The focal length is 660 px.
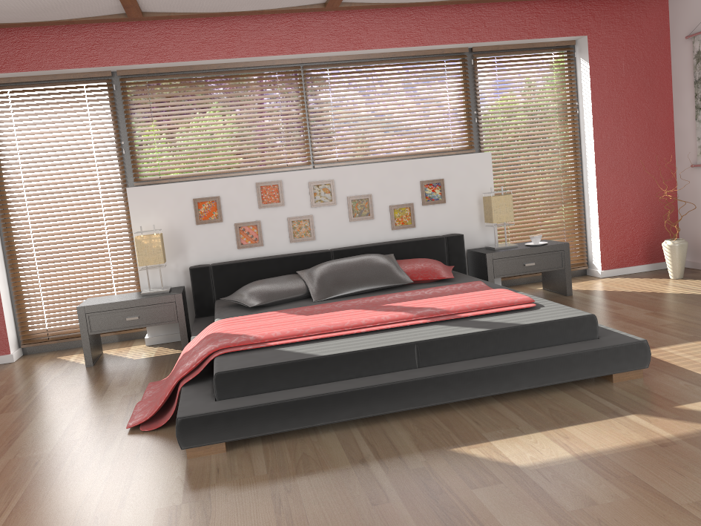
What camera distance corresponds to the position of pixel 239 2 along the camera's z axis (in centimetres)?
440

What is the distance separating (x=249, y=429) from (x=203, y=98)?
10.6 ft

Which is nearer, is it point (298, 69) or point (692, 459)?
point (692, 459)

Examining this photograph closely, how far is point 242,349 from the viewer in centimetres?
316

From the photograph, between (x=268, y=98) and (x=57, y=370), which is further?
(x=268, y=98)

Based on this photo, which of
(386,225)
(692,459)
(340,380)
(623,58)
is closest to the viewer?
(692,459)

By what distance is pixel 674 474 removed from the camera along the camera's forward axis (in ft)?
7.12

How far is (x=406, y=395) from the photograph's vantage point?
2.87 m

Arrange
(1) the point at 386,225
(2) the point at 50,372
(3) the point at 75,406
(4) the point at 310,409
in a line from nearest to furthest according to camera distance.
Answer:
(4) the point at 310,409 < (3) the point at 75,406 < (2) the point at 50,372 < (1) the point at 386,225

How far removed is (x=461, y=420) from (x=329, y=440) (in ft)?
1.89

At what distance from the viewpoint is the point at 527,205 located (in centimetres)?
584

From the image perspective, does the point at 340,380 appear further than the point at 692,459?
Yes

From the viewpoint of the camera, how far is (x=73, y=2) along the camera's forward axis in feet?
13.4

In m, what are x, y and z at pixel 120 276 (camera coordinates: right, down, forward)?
(-1.82, 0.11, 5.21)

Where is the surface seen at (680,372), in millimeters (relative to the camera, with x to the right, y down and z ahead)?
(1584, 527, 3146)

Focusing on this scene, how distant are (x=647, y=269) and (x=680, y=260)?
0.56 metres

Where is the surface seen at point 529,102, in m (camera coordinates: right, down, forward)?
(1.56, -1.41, 5.74)

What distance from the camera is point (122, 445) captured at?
2.98m

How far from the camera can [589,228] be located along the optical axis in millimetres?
5954

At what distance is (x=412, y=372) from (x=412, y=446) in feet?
1.41

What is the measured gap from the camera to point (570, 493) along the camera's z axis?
212cm

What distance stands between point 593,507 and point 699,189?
449 cm

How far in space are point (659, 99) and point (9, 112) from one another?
536 cm
